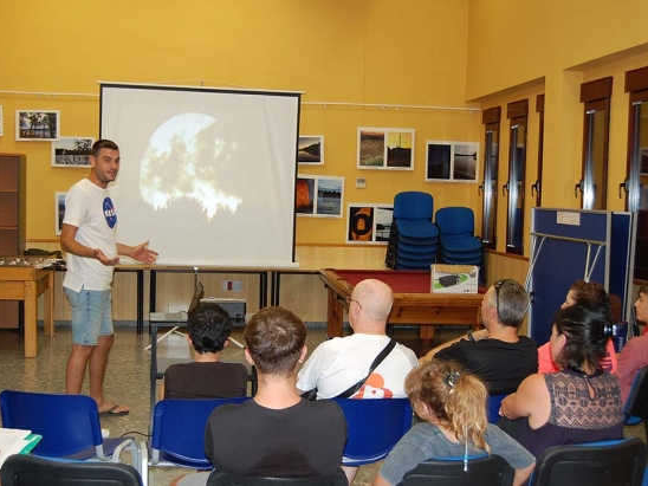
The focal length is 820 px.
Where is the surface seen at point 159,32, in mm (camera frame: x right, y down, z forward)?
(-1892, -2415, 9378)

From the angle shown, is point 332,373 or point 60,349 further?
point 60,349

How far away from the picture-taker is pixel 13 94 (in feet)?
30.2

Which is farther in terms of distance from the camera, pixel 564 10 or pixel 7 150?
pixel 7 150

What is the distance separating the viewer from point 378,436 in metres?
3.24

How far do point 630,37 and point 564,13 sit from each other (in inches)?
47.5

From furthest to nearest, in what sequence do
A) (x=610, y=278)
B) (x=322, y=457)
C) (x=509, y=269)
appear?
(x=509, y=269) → (x=610, y=278) → (x=322, y=457)

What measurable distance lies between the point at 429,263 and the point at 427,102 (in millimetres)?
2082

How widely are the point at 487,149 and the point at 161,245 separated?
4.02 m

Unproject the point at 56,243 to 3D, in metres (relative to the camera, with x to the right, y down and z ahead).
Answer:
(-3.03, 0.00, 9.25)

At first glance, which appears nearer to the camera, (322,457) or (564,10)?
(322,457)

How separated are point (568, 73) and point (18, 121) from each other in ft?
19.5

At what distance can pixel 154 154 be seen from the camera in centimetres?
863

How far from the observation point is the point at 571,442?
108 inches

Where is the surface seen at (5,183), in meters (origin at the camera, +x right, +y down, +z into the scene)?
(-3.50, -0.65, 8.99)

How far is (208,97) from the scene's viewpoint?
866cm

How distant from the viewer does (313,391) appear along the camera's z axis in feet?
11.3

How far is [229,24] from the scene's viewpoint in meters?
9.49

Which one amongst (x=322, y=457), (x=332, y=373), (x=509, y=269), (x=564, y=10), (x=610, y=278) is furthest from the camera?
(x=509, y=269)

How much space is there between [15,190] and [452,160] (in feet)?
16.5

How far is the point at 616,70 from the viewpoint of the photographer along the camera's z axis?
22.9 ft

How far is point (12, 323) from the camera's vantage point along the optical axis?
349 inches

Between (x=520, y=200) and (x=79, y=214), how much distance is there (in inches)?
206
